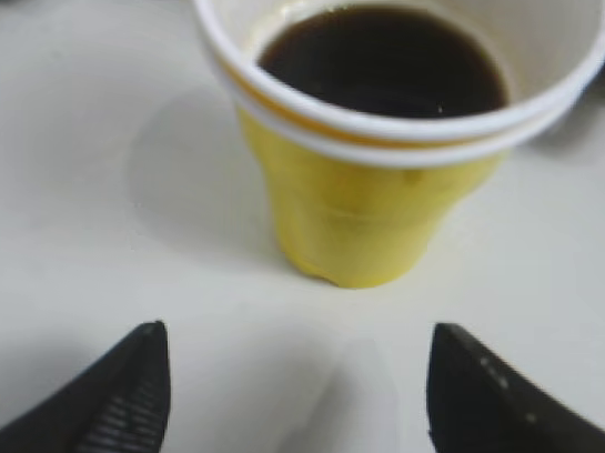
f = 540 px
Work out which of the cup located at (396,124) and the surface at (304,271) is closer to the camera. cup located at (396,124)
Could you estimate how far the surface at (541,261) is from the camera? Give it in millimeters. 156
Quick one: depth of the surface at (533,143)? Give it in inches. 7.0
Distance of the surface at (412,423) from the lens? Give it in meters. 0.133
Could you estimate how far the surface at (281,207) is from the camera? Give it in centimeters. 13.2
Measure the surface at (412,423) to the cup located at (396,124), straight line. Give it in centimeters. 8.1
